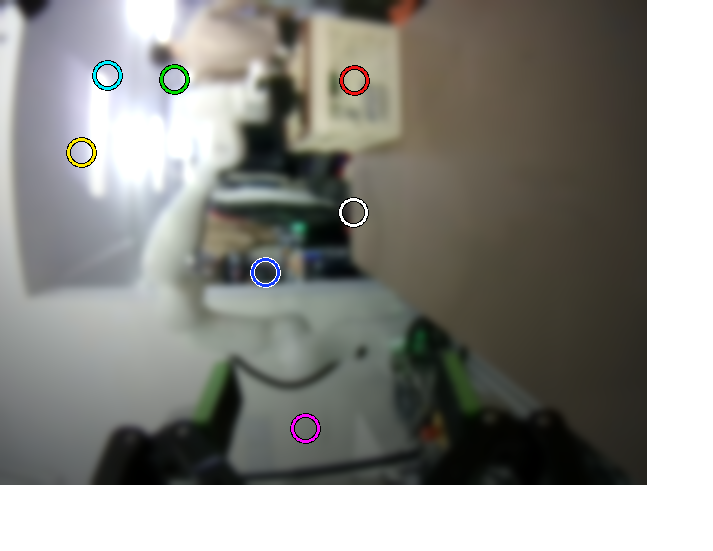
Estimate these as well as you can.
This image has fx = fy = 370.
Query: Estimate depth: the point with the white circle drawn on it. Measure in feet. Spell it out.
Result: four feet
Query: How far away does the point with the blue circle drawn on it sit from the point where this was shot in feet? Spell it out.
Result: ten feet
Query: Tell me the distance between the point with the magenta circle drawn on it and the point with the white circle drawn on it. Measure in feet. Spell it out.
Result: four feet
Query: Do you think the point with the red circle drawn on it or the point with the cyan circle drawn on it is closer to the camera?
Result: the point with the red circle drawn on it
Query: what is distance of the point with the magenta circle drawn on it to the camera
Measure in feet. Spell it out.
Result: five feet
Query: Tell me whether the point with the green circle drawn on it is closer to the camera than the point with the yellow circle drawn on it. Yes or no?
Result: no
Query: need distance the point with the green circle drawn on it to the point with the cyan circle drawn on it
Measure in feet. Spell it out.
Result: five feet
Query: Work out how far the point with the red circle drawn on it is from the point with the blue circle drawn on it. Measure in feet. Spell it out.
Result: eight feet
